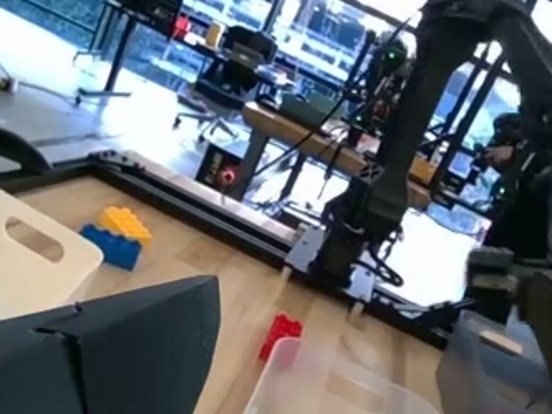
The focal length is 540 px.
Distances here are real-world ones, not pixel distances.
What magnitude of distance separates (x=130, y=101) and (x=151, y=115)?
9.51 inches

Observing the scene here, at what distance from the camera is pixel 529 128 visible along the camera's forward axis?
1.543ft

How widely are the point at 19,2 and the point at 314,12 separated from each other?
8.495 ft

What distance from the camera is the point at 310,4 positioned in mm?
4311

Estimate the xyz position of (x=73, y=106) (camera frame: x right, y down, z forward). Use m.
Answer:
(-1.443, -0.723, 3.999)

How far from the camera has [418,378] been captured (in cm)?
62.4

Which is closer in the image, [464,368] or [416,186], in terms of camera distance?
[464,368]

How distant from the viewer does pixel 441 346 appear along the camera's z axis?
717mm

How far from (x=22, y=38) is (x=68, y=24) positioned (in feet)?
1.302

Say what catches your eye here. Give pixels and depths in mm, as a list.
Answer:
- grey tray [504, 408]: 482 mm

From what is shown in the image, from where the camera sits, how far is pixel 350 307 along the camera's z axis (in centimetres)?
73.0

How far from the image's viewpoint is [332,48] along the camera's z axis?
434.4 centimetres

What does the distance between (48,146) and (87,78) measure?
63.21 inches

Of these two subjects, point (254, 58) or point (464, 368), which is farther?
point (254, 58)

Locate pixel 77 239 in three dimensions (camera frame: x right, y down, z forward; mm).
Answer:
(-156, 25, 439)

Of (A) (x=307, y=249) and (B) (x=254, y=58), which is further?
(B) (x=254, y=58)

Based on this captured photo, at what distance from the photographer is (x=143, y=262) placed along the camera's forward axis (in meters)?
0.618

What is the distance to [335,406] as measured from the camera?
490 millimetres
